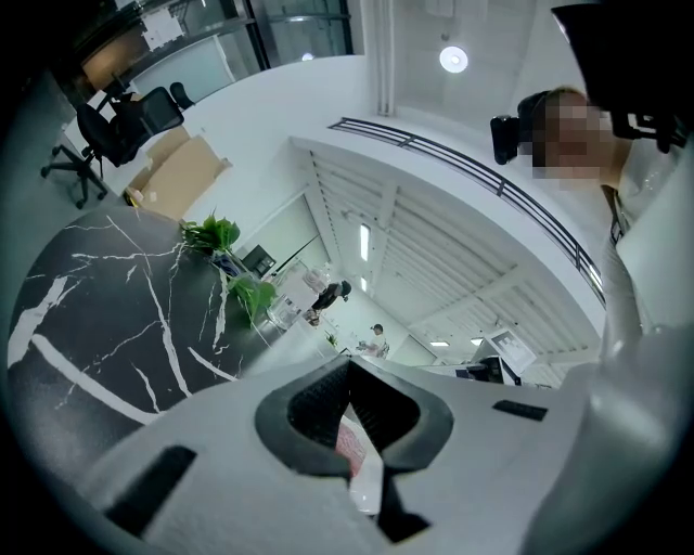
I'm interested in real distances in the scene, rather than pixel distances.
Q: Checking: how far is the spot at (303, 243) from the spot at (399, 311)?
A: The spot at (303, 243) and the spot at (399, 311) are 12.8 feet apart.
Q: For my depth test, please say which of the spot at (399, 311) and the spot at (312, 171) is the farther object.
A: Between the spot at (399, 311) and the spot at (312, 171), the object deeper in the scene is the spot at (399, 311).
Q: How far are the spot at (298, 220) and the spot at (243, 239) from each other?
A: The distance from the spot at (298, 220) to the spot at (243, 239) is 5.4 feet.
Q: So how far away from us is the spot at (236, 375) in this picture?
A: Relative to the camera, the spot at (236, 375) sits at a depth of 0.4 feet.
Q: What distance separates the spot at (261, 167) from the camera?
A: Judging by eye, the spot at (261, 167) is 8.0 feet from the camera.
Q: From where the camera stands, is the spot at (298, 220) or the spot at (303, 243) closer?
A: Of the spot at (298, 220) and the spot at (303, 243), the camera is closer to the spot at (298, 220).
